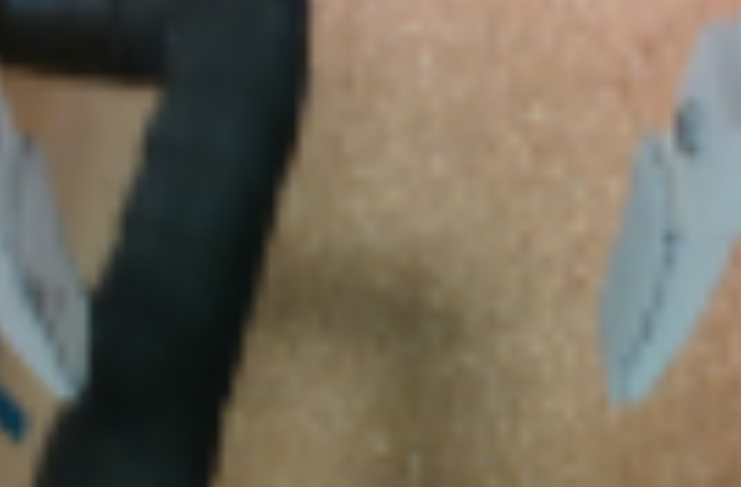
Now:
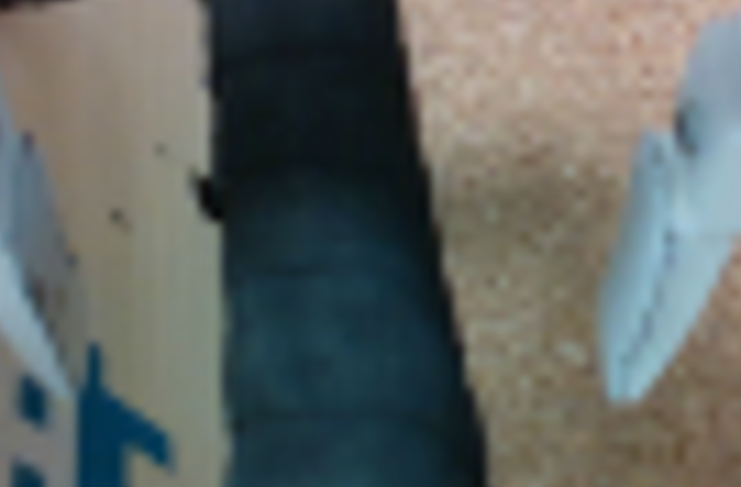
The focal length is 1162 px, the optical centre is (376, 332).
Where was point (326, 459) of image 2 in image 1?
out of view
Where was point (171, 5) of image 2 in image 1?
hidden
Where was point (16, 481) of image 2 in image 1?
out of view
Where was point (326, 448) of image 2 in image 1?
out of view
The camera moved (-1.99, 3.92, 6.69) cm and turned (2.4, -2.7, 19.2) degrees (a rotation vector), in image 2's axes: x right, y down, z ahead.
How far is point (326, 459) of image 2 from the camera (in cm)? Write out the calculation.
In image 1: out of view, so can't triangulate
Estimated depth ≈ 12.5 cm
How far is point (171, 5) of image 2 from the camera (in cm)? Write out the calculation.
In image 1: hidden, so can't triangulate
Estimated depth ≈ 31.1 cm
